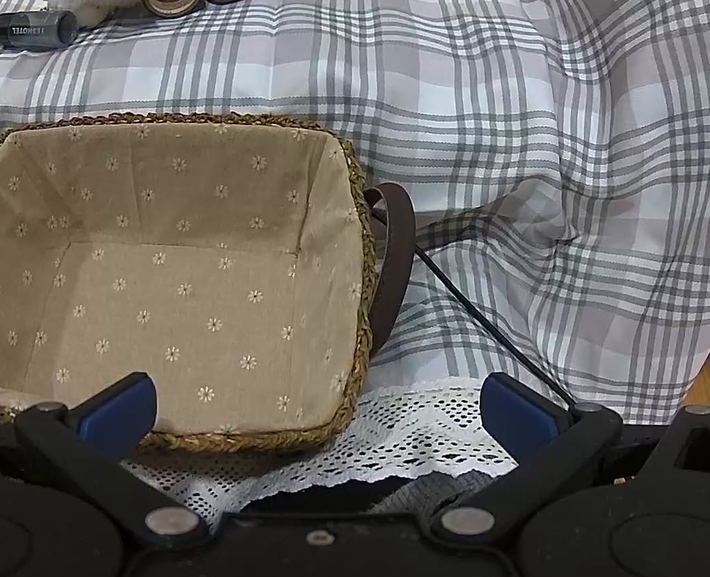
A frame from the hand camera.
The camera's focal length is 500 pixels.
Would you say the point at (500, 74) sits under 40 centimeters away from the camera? yes
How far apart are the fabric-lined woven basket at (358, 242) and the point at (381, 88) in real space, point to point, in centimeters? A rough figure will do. 11
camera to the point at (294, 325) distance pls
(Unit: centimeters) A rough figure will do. 31
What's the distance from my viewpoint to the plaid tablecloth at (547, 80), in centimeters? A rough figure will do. 30
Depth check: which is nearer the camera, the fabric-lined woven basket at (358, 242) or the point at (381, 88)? fabric-lined woven basket at (358, 242)
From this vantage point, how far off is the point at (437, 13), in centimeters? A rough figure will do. 34
